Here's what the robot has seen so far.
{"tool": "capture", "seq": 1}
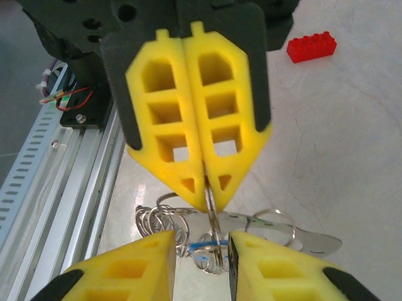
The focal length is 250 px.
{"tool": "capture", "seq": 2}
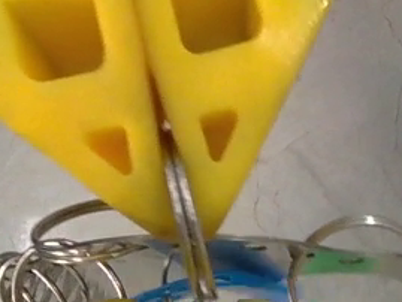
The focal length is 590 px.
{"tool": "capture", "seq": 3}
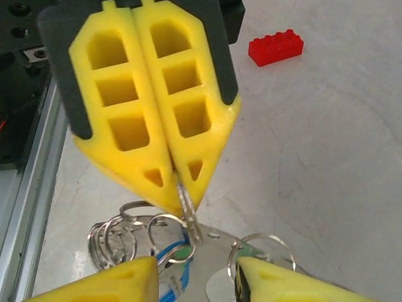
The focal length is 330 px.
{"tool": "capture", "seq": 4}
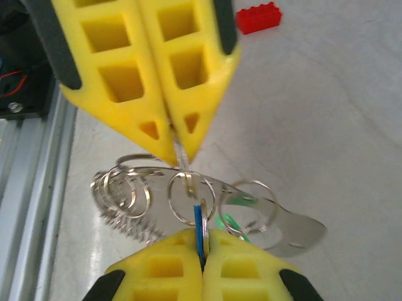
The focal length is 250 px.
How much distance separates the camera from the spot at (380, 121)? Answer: The distance from the camera to the spot at (380, 121) comes out to 30.1 cm.
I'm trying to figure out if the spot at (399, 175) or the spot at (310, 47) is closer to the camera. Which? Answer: For the spot at (399, 175) versus the spot at (310, 47), closer to the camera is the spot at (399, 175).
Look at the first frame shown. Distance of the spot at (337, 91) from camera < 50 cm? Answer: Yes.
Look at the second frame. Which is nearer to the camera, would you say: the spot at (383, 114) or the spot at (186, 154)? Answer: Between the spot at (383, 114) and the spot at (186, 154), the one closer to the camera is the spot at (186, 154).
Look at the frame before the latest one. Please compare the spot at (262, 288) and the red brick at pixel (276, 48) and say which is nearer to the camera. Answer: Looking at the spot at (262, 288) and the red brick at pixel (276, 48), the camera sits closer to the spot at (262, 288).
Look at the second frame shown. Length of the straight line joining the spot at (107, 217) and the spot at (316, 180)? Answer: The vector from the spot at (107, 217) to the spot at (316, 180) has a length of 10.2 cm.
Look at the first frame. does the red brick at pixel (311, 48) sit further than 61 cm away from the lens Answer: No.
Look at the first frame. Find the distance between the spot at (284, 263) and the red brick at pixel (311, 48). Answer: The direct distance between the spot at (284, 263) and the red brick at pixel (311, 48) works out to 37.8 cm.
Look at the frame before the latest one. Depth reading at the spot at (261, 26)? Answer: The distance from the camera to the spot at (261, 26) is 48.7 cm.
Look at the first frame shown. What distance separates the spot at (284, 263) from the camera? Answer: The depth of the spot at (284, 263) is 7.0 cm.
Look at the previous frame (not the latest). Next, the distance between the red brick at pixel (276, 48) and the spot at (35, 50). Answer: The direct distance between the red brick at pixel (276, 48) and the spot at (35, 50) works out to 34.5 cm.
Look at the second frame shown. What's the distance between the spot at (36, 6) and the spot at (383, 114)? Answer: From the spot at (36, 6) to the spot at (383, 114) it is 25.5 cm.
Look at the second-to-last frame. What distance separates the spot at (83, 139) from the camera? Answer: The estimated depth of the spot at (83, 139) from the camera is 9.2 cm.
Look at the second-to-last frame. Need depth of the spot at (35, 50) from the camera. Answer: The spot at (35, 50) lies at roughly 12.8 cm from the camera.
